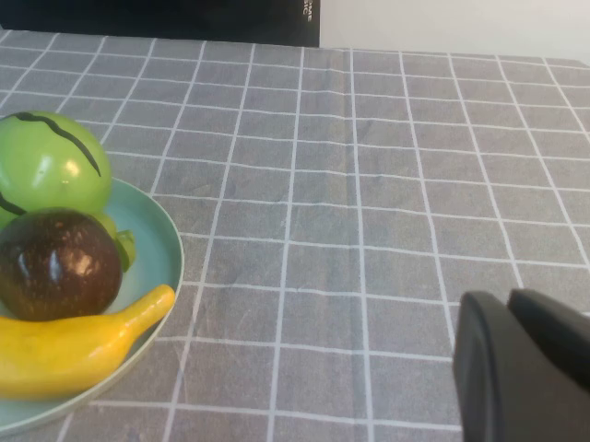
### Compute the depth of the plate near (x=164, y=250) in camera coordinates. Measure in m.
~0.380 m.

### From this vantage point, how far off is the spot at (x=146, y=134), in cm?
~50.4 cm.

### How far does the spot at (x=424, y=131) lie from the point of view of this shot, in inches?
~21.6 in.

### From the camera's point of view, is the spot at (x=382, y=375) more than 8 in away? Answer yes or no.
Yes.

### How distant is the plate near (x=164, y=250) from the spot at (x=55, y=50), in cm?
~35.5 cm.

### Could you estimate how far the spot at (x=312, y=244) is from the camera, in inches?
~16.2 in.

